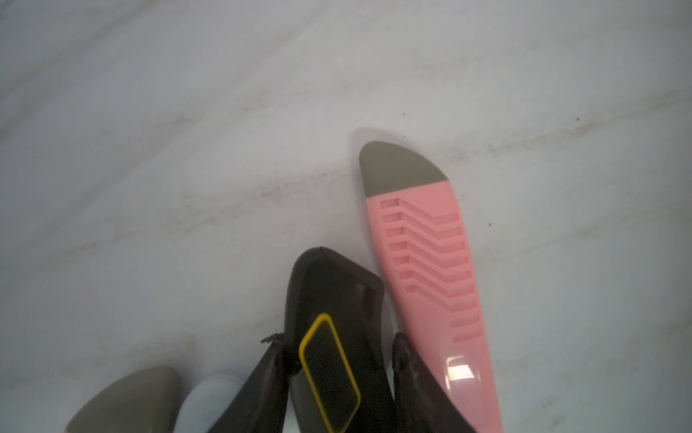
Q1. The spot at pixel (347, 360) further away than the spot at pixel (558, 258)? Answer yes or no.
A1. no

Q2. camera to the spot at pixel (528, 15) distance pls
Roughly is fine.
A2. 11 centimeters.

Q3. Quick one: depth of the spot at pixel (215, 168)? Roughly is fine.
A3. The spot at pixel (215, 168) sits about 10 centimeters away.

Q4. Please determine how far apart the spot at pixel (611, 270) and the spot at pixel (528, 15) are. Roughly is fine.
A4. I get 11 centimeters.

Q5. Is the spot at pixel (154, 281) nearer than 20 centimeters to the camera or not? Answer yes or no.
A5. yes

